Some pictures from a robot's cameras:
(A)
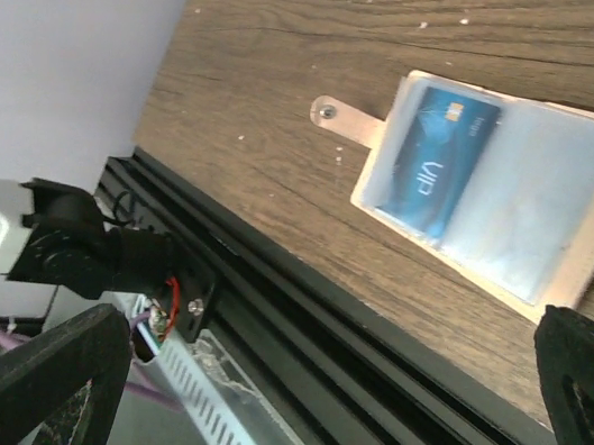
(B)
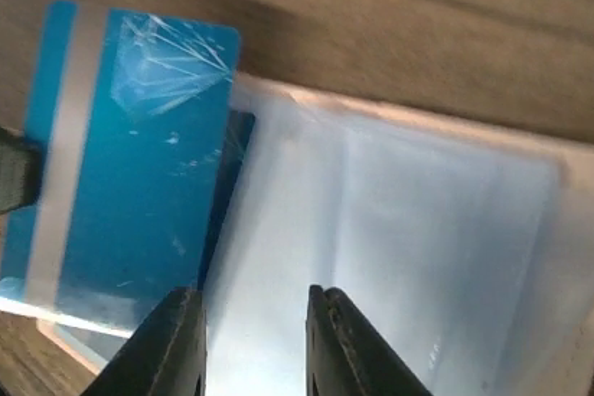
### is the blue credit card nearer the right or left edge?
left

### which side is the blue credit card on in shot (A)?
right

